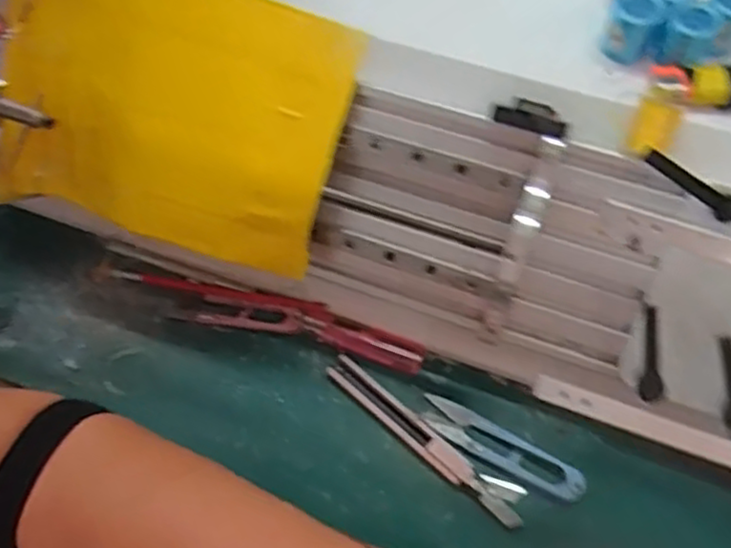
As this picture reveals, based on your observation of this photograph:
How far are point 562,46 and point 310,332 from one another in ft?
0.784

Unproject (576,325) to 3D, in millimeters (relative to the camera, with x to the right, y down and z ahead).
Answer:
(118, 29, 414)

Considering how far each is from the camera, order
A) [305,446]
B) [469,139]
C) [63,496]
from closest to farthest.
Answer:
[63,496] → [469,139] → [305,446]

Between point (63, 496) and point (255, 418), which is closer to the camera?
point (63, 496)

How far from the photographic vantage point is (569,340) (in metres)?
0.417

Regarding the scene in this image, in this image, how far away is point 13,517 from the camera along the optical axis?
299mm

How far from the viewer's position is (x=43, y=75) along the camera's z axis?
1.386 feet

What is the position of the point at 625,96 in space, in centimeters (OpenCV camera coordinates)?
(13.9, -9.5, 39.7)

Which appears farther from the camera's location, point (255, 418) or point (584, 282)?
point (255, 418)

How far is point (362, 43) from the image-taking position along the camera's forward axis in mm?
407

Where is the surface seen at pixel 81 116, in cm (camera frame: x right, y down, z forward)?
(-16.2, -9.0, 42.4)

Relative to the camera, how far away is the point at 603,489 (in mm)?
429

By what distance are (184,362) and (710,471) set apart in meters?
0.320

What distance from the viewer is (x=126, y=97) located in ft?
1.366

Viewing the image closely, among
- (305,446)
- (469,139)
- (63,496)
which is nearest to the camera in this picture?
(63,496)

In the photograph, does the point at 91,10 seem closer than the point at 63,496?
No

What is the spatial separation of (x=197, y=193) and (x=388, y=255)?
0.113 metres

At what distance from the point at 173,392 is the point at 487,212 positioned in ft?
0.716

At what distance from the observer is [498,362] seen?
442 millimetres

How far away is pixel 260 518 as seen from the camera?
0.293m

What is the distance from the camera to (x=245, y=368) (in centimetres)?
46.5

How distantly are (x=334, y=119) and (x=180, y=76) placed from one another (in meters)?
0.091

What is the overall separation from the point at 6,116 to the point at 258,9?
14.8 cm
